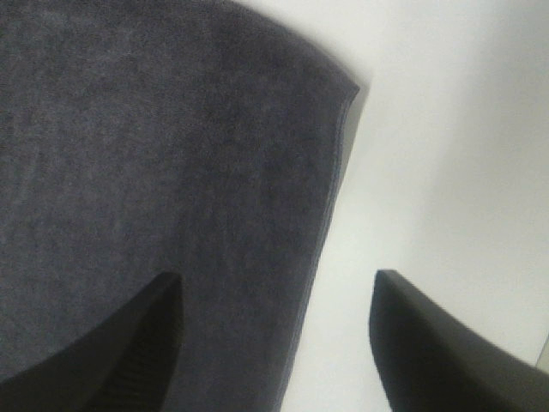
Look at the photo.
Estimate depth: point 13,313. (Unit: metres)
Looks like 0.341 m.
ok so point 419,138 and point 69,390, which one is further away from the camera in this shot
Point 419,138 is further.
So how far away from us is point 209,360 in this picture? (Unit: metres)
0.316 m from the camera.
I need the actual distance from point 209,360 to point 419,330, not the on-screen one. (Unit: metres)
Around 0.260 m, point to point.
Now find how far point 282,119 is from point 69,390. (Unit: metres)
Around 0.226 m.
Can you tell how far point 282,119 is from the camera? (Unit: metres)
Roughly 0.275 m.
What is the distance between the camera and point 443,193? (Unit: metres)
I'd say 0.267 m.
